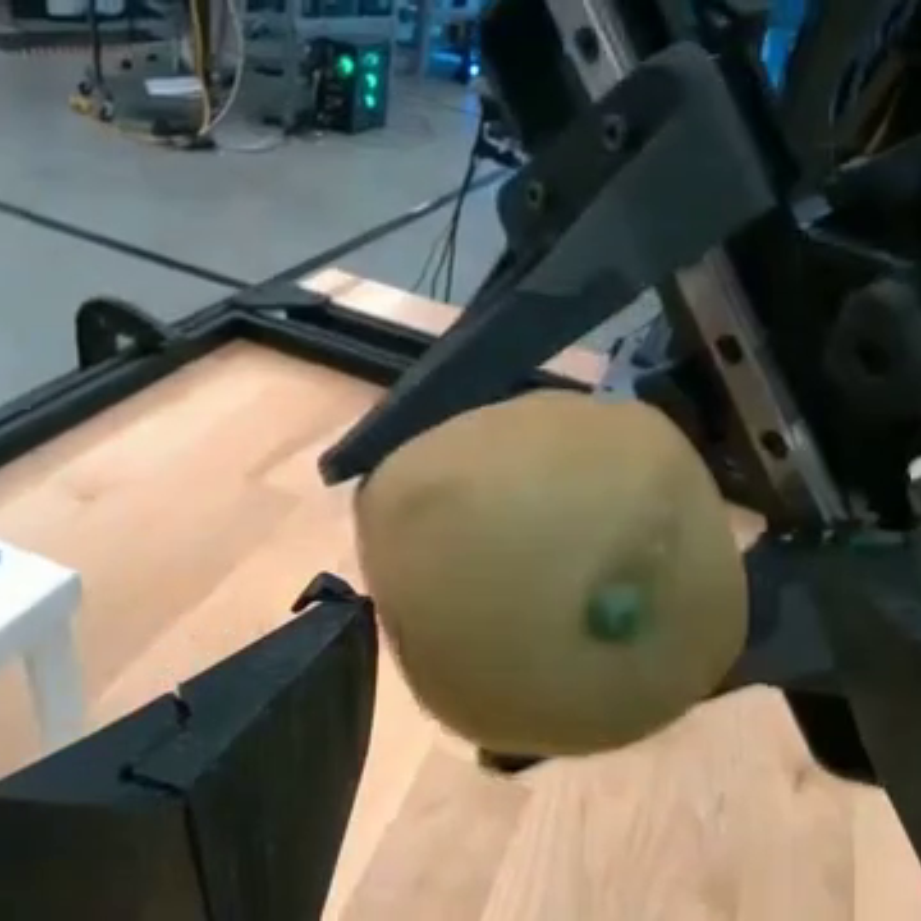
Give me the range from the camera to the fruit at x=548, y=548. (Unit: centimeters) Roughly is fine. 9
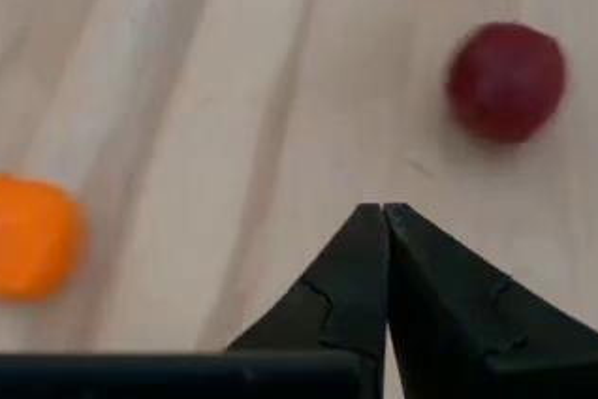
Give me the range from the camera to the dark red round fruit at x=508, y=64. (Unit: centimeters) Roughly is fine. 22
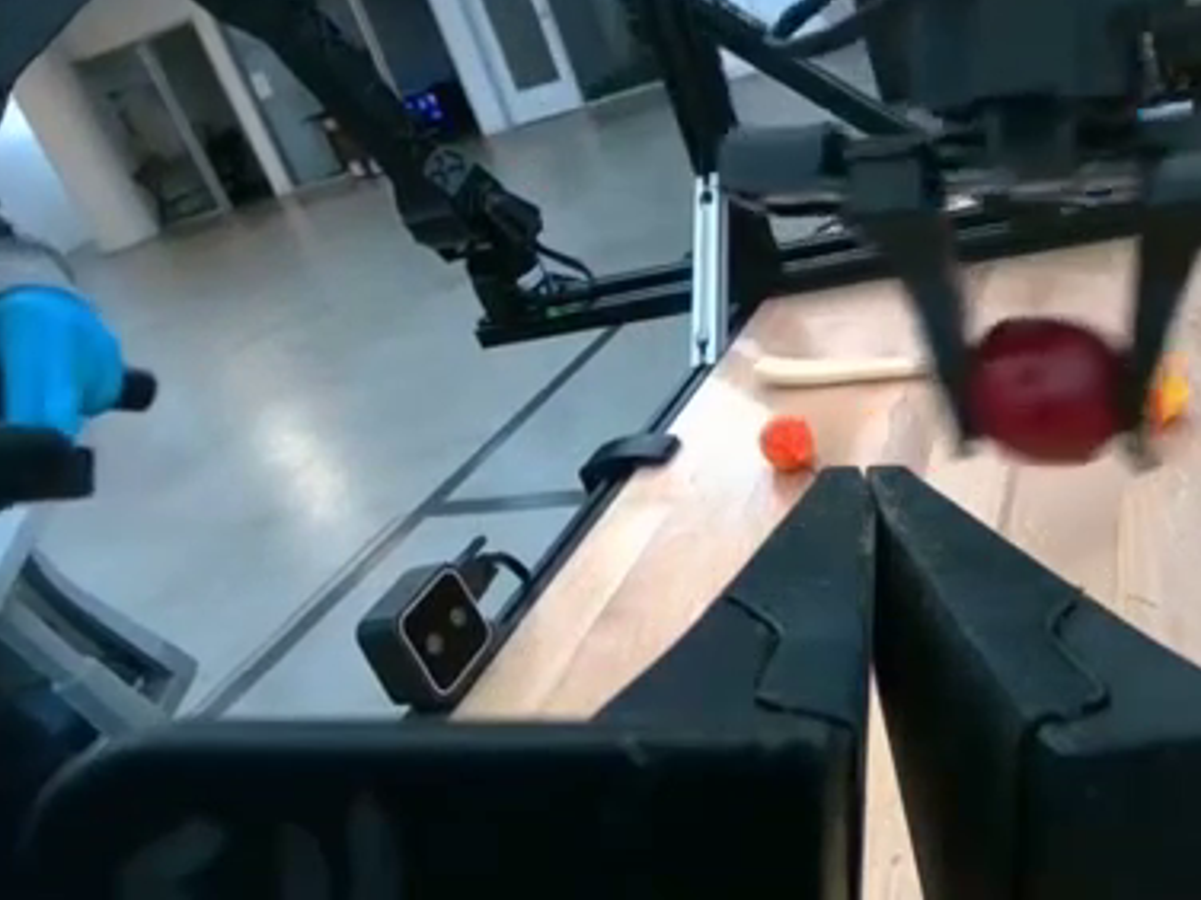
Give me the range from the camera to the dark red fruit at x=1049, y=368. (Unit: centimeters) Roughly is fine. 28
